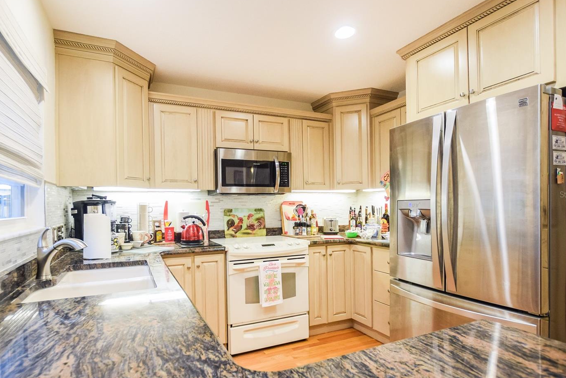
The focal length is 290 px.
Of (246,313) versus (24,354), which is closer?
(24,354)

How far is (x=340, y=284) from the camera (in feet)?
9.87

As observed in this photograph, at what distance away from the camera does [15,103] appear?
1.23m

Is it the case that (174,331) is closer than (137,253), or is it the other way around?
(174,331)

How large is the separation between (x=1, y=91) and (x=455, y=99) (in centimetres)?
252

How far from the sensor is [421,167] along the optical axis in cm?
204

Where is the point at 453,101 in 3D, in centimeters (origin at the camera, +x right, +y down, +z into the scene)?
(118, -60, 207)

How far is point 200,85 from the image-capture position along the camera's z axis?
3027mm

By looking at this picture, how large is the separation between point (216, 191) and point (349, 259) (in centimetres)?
156

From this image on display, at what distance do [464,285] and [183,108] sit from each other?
265 cm

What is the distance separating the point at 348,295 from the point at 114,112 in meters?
2.75

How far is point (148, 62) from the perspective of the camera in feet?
7.97

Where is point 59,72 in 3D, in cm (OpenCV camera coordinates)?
(-160, -83, 197)

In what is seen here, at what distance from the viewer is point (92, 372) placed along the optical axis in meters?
0.53

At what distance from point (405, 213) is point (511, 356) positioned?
5.37ft

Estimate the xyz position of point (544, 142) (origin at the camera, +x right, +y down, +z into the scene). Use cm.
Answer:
(130, -23, 151)

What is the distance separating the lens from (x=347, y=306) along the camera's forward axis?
3021mm

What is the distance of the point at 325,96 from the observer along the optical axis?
342 centimetres

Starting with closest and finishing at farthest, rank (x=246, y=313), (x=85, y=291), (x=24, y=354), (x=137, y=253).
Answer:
1. (x=24, y=354)
2. (x=85, y=291)
3. (x=137, y=253)
4. (x=246, y=313)

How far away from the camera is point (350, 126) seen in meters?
3.35

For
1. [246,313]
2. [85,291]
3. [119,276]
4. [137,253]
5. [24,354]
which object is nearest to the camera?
[24,354]

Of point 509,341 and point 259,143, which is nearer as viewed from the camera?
point 509,341

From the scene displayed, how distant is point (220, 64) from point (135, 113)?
2.83ft
